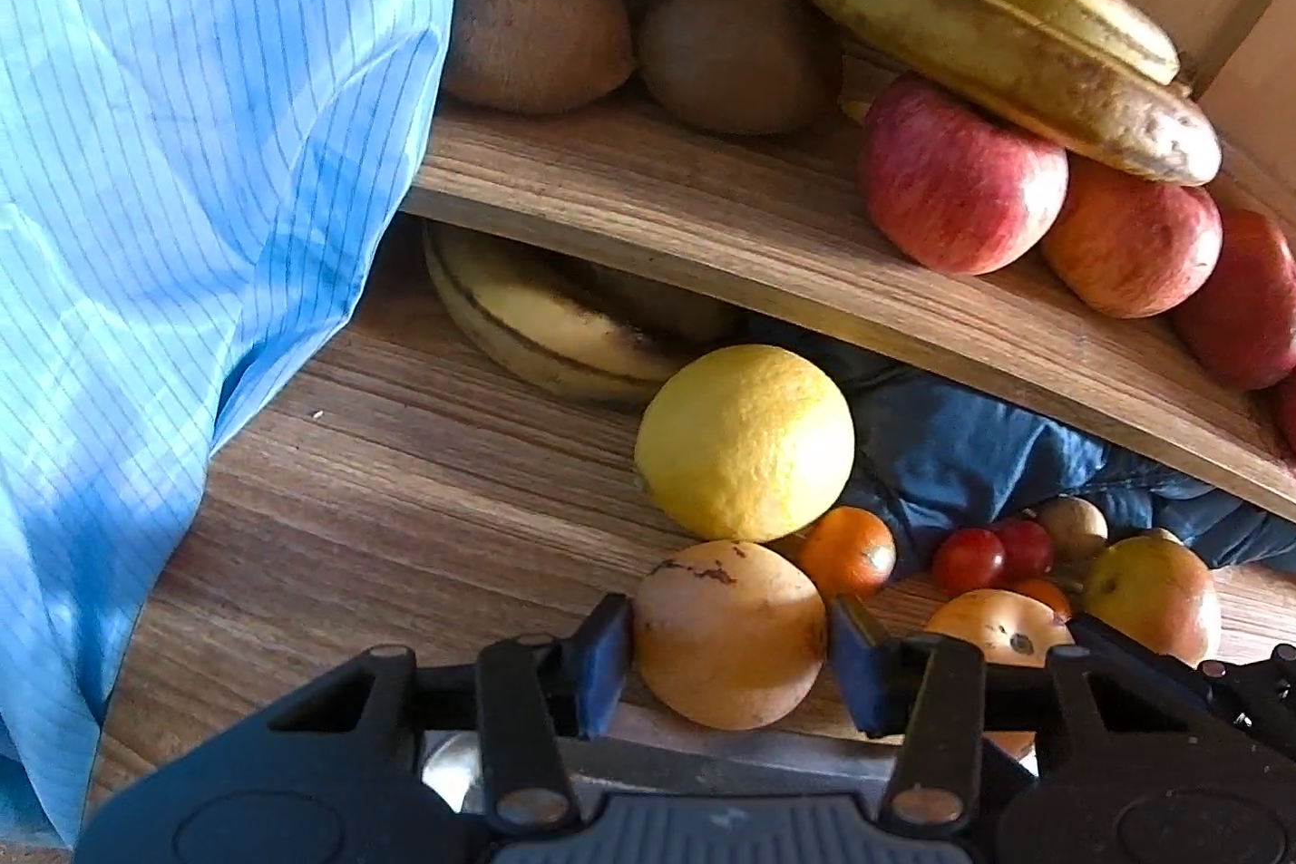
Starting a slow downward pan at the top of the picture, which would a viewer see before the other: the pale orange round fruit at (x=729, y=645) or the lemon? the lemon
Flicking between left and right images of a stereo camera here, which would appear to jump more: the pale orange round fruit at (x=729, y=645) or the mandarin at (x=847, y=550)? the pale orange round fruit
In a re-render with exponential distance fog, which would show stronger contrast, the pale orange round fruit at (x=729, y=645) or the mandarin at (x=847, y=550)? the pale orange round fruit
